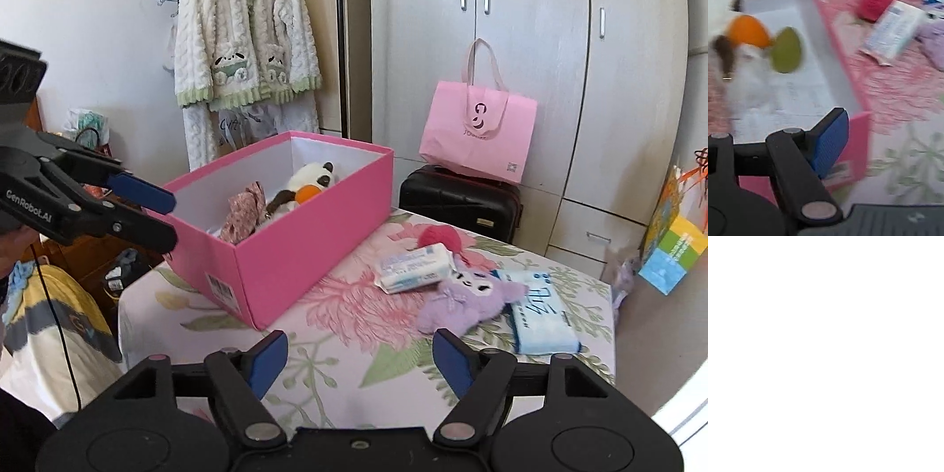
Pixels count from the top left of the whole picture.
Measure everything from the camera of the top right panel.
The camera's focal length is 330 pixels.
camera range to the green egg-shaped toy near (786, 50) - 37.2 centimetres
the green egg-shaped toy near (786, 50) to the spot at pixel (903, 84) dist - 13.9 centimetres
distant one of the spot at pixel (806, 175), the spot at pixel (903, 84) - the spot at pixel (903, 84)
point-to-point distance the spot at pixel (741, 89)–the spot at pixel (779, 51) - 6.8 centimetres
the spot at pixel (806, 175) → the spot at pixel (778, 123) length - 26.9 centimetres
